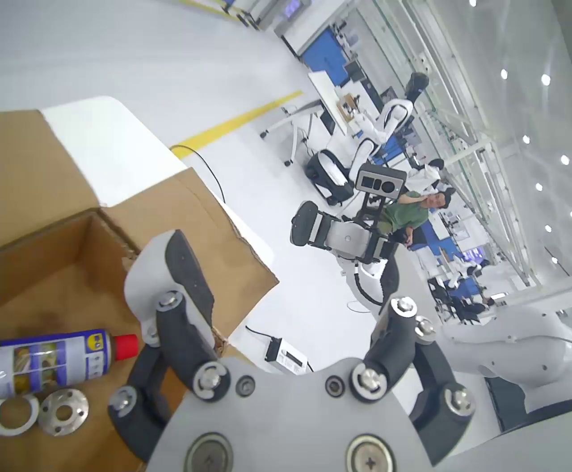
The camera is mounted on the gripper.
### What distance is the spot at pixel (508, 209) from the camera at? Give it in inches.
That's 197.5 in.

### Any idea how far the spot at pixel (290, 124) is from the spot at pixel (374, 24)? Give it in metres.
roughly 4.061 m

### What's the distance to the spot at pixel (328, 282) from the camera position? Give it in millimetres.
I'd estimate 2107 mm.

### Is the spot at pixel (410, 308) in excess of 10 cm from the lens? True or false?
False

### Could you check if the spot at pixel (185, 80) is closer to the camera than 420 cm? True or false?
True

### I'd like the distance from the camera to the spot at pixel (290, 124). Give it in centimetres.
Depth: 295.2 cm.

